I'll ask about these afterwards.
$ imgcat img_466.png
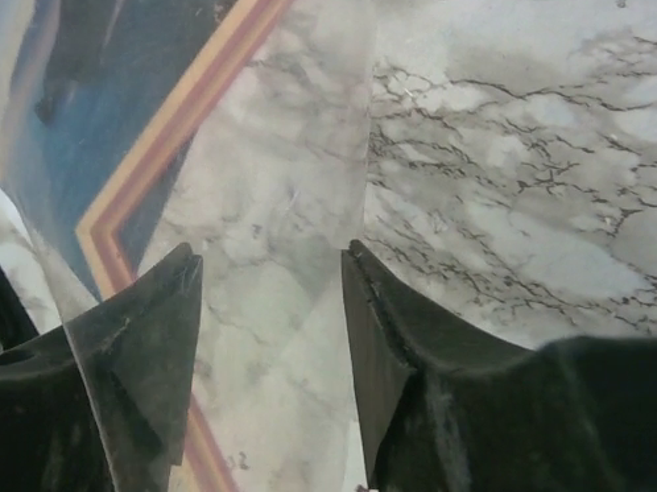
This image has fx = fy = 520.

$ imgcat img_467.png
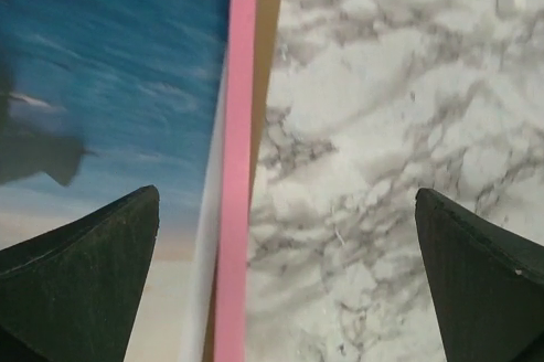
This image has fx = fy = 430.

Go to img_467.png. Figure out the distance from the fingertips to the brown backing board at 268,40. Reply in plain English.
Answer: 26.0 cm from the fingertips.
